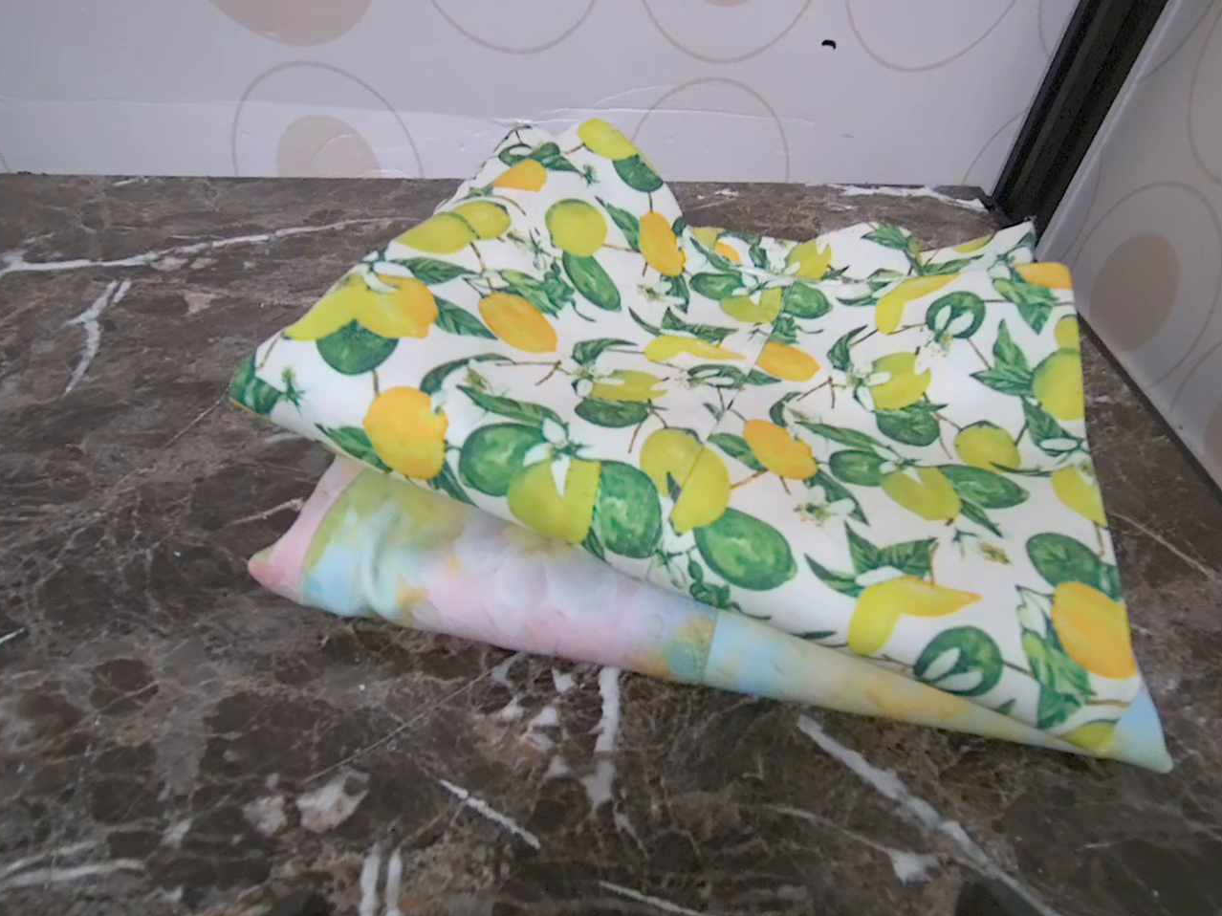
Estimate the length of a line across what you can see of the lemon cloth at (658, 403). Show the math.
Physical size ≈ 22.3 cm
Opposite edges: (283, 331), (1097, 488)
Apparent size = sqrt((1097 - 283)^2 + (488 - 331)^2) = 829 px
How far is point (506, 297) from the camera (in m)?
0.193
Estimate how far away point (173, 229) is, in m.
0.303
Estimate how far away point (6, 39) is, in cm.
32.3
